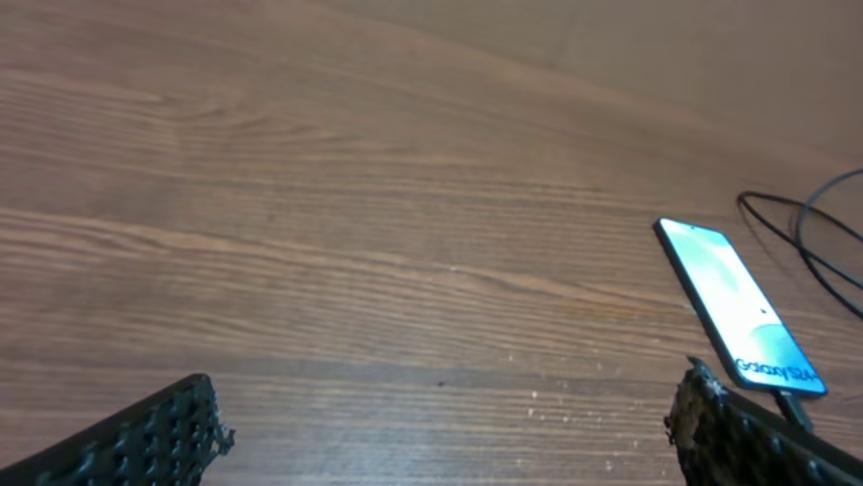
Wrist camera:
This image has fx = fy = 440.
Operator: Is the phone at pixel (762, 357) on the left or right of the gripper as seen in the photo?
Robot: right
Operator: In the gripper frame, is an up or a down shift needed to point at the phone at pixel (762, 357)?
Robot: down
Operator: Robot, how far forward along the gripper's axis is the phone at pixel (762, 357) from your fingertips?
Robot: 167 mm
